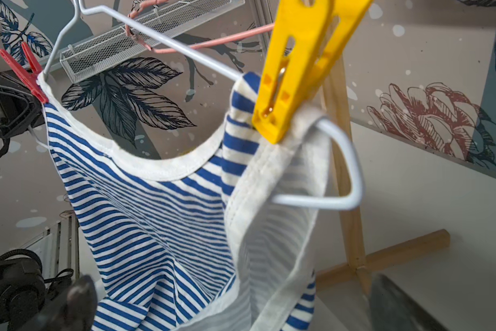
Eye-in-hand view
A robot must reject the incorrect claim about distance to the camera. Which does it reject: the yellow clothespin at (308, 68) is nearer or the small red plastic clothespin at (27, 76) is nearer?
1) the yellow clothespin is nearer
2) the small red plastic clothespin is nearer
-> 2)
Using a heat-style depth colormap where near is light and far is dark, would the small red plastic clothespin at (27, 76) or the yellow clothespin at (308, 68) be the lighter patch? Select the yellow clothespin at (308, 68) or the small red plastic clothespin at (27, 76).
1) the yellow clothespin
2) the small red plastic clothespin
-> 1)
Would a gripper nudging the small red plastic clothespin at (27, 76) straight to the image's closest side edge push it left or right?
1) left
2) right
-> 1)
